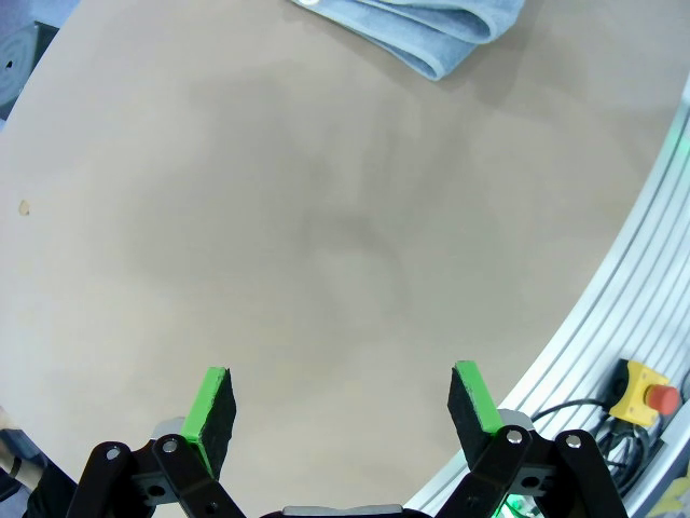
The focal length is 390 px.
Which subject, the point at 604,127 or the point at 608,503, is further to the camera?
the point at 604,127

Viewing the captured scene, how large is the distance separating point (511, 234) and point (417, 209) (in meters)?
0.08

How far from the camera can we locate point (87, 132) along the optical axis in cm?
30.3

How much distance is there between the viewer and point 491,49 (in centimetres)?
28.9

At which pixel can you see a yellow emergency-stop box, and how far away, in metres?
(646,395), 0.387 metres

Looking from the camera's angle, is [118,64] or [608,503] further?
[118,64]

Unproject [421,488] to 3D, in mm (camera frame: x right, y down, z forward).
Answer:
(74, 213, 327)

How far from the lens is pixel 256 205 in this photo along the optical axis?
30.7 cm

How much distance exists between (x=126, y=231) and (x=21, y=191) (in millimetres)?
159

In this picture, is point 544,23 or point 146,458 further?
point 544,23

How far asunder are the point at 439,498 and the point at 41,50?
4.656 feet

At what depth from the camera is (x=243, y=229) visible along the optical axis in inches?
12.15

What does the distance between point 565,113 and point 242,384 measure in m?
0.37

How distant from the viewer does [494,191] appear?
30.0 centimetres

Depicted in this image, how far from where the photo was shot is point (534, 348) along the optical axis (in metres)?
0.31

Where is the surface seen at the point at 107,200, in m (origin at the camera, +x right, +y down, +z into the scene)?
(-0.216, -0.059, 0.309)

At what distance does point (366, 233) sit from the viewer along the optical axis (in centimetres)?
30.7

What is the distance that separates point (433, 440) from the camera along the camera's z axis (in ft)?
1.06
